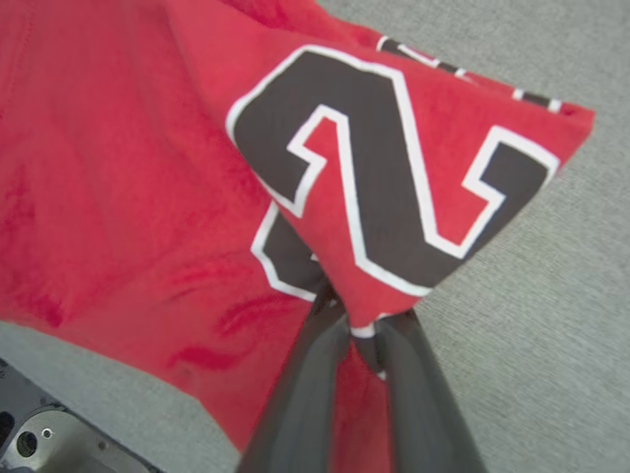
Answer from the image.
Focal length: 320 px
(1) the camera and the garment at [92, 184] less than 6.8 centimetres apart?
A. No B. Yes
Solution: A
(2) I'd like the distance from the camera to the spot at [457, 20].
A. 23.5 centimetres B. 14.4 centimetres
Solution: B
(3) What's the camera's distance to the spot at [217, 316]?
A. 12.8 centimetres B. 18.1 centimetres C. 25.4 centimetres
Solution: A
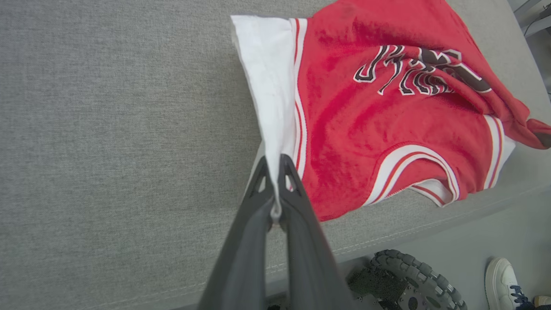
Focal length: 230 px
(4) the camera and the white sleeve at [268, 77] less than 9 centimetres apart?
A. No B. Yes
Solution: A
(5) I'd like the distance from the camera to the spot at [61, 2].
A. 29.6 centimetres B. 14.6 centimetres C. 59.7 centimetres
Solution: B
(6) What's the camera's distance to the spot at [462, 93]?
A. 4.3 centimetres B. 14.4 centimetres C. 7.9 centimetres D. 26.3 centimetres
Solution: D
